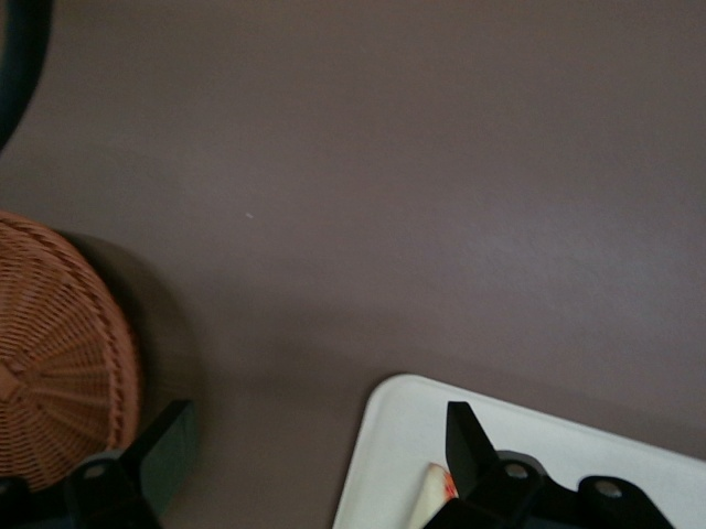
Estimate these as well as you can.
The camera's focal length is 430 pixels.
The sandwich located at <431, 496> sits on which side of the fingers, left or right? Right, no doubt.
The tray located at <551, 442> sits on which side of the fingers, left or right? Right, no doubt.
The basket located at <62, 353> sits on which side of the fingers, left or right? Left, no doubt.
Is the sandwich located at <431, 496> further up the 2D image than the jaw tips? No.
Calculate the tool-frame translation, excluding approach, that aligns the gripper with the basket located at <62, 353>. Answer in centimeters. It's 23.6 cm left and 5.0 cm down in the gripper's frame.
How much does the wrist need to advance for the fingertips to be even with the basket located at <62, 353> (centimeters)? Looks like 19.2 cm.
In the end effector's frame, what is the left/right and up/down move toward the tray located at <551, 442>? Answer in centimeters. The alignment correction needed for the tray located at <551, 442> in the gripper's own frame is 16.0 cm right and 10.3 cm down.
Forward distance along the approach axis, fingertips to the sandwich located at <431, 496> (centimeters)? The sandwich located at <431, 496> is 14.4 cm ahead.
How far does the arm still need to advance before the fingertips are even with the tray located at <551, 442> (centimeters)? It's 14.2 cm.
